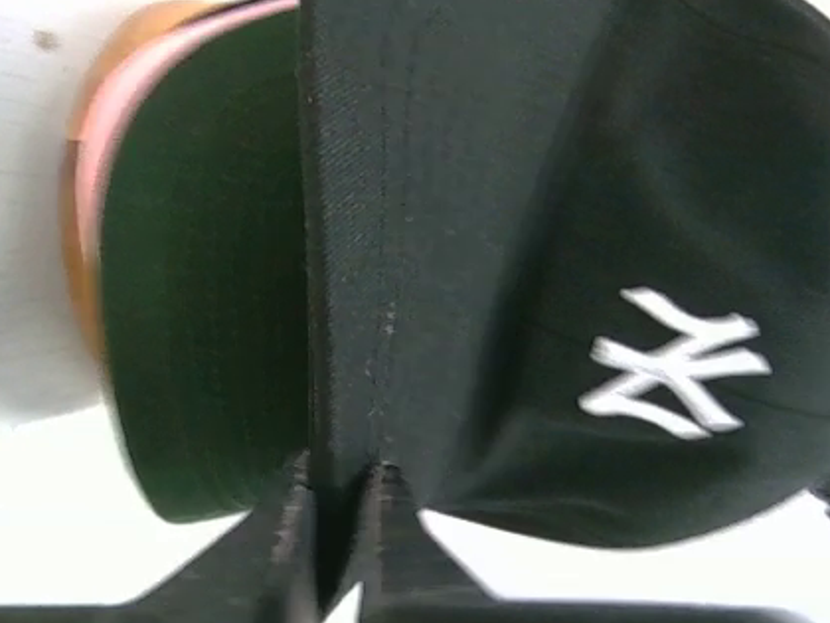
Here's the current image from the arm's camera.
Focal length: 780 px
In a NumPy image array indexed as img[row, col] with row 0 at the top, is the row index of the black cap seen at [619, 210] larger than that of the white logo seen at [698, 368]?
no
If I poke the white logo seen at [698, 368] on its left side, will it slide toward the centre of the photo?
no
If y increases upward from the bottom of the image, is the y of the black cap seen at [619, 210] minus the y of the white logo seen at [698, 368] positive or negative?
positive
To look directly at the black cap seen at [619, 210], should a person facing the camera head-on turn left or right?
left
